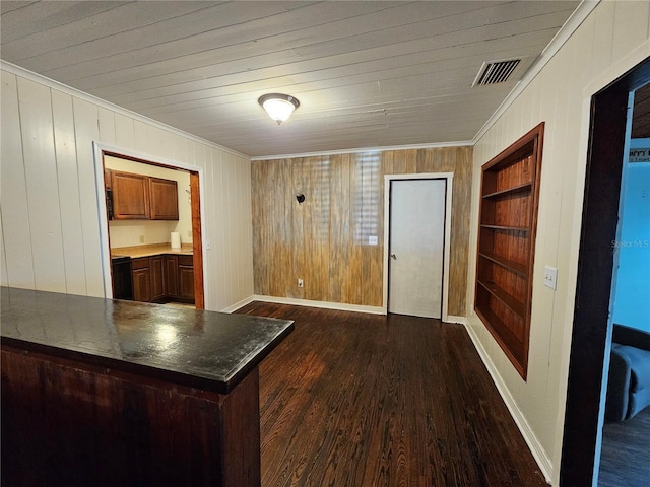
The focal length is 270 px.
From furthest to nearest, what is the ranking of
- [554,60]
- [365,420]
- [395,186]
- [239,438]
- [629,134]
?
[395,186], [365,420], [554,60], [629,134], [239,438]

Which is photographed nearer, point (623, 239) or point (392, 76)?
point (392, 76)

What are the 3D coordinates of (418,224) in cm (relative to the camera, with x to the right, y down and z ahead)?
(132, -26, 379)

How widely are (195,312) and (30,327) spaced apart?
0.58 meters

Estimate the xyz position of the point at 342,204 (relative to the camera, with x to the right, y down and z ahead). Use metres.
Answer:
(0.27, -0.59, 4.06)

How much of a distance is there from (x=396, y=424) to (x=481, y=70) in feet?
8.19

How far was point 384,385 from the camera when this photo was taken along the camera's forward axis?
2.32m

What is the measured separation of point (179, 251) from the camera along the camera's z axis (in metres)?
4.56

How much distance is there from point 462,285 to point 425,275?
19.5 inches

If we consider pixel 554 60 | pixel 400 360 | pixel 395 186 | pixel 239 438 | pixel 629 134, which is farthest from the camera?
pixel 395 186

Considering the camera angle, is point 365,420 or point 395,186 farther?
point 395,186

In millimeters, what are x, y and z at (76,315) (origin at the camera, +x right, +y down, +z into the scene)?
(-1084, 313, 1175)

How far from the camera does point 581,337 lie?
4.25 feet

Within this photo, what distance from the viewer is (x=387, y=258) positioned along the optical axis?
3.92m

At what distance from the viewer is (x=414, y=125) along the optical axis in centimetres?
290

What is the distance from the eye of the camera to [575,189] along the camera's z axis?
1336mm

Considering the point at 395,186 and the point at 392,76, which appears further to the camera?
the point at 395,186

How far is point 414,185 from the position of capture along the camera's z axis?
3770 millimetres

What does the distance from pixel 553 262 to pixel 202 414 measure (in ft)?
6.14

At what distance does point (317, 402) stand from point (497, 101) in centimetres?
291

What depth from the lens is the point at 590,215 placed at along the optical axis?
1252 mm

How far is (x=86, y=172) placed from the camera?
221cm

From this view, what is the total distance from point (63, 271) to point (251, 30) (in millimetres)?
2206
